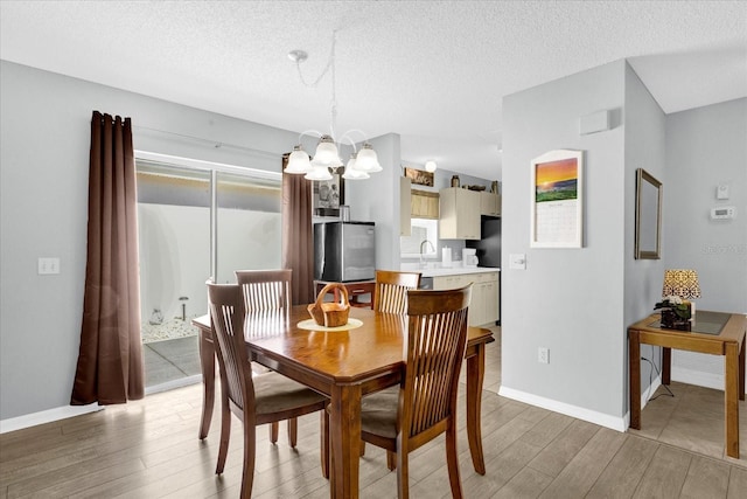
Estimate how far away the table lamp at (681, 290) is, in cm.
286.1
